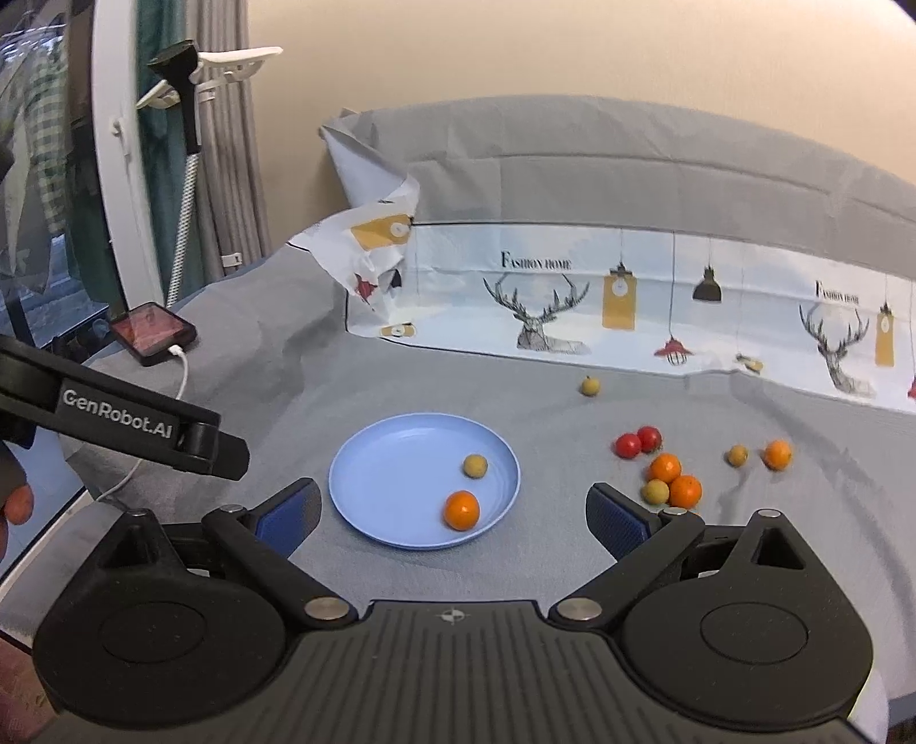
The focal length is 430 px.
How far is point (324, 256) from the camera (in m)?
0.66
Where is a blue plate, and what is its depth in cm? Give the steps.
Pixel: (372, 458)
Endpoints: (328, 481), (521, 481)
Size in pixels = 521 − 328 = 193 px
Real size ≈ 19.5 cm
Distance from the camera = focal length × real size ÷ size in pixels = 430 × 19.5 ÷ 193 = 43.4 cm
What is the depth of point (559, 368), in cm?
63.4
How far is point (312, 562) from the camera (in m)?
0.36
